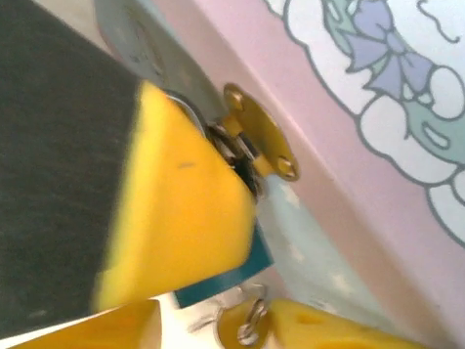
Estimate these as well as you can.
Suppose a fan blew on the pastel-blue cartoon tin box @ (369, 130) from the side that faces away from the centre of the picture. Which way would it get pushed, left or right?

left

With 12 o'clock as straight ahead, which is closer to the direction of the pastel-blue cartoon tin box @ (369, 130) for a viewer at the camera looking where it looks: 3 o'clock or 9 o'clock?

3 o'clock

